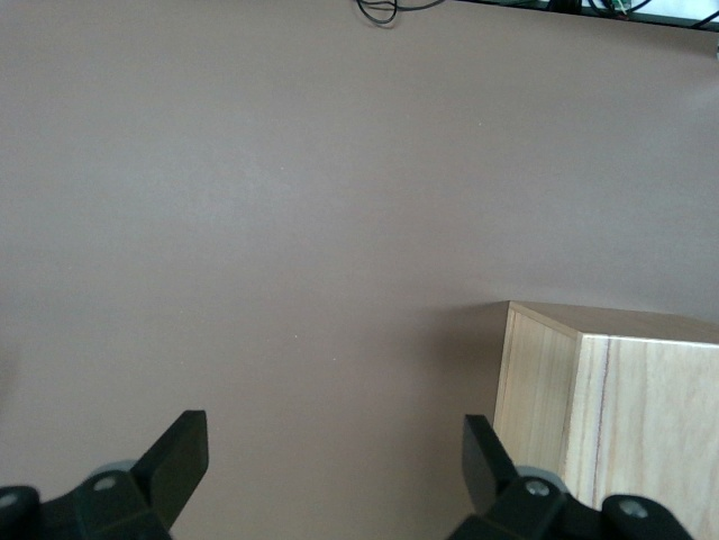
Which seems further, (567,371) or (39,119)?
(39,119)

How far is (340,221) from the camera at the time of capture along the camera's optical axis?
0.63 meters

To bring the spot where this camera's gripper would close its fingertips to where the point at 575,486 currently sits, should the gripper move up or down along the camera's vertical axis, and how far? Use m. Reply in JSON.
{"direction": "down", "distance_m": 0.156}

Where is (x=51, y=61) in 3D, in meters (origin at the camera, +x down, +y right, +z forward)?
(-0.300, -0.439, 0.608)

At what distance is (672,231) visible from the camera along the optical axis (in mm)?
641

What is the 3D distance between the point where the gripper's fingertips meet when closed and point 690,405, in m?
0.45

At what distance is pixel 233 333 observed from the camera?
644 millimetres

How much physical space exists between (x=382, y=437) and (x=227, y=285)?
32.6 cm

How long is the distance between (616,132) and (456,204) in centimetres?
25.5

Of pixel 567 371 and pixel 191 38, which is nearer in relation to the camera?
pixel 567 371

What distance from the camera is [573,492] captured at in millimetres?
446

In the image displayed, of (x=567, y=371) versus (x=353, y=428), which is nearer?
(x=567, y=371)

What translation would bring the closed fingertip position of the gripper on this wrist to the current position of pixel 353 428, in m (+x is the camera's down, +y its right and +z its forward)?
(0.170, -0.004, 0.495)

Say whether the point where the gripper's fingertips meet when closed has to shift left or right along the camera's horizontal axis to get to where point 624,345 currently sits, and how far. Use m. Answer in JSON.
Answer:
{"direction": "right", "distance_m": 0.272}

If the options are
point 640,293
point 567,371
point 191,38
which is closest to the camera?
point 567,371

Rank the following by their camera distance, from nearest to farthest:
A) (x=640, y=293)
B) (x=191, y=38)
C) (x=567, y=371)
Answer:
(x=567, y=371)
(x=191, y=38)
(x=640, y=293)

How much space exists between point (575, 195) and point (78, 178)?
28.47 inches

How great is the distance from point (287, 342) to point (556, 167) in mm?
471

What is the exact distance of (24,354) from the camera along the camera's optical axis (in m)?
0.64

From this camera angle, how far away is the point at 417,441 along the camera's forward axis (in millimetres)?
662

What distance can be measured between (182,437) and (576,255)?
63.6 cm

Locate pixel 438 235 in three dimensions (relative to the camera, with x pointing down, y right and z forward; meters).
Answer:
(-0.057, 0.110, 0.637)

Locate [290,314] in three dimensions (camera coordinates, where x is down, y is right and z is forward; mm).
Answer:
(58, -107, 643)

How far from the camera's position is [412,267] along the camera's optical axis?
0.64 m

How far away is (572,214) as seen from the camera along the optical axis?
63.7 cm

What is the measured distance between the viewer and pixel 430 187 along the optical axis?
63.1 centimetres

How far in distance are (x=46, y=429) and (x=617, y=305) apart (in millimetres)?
882
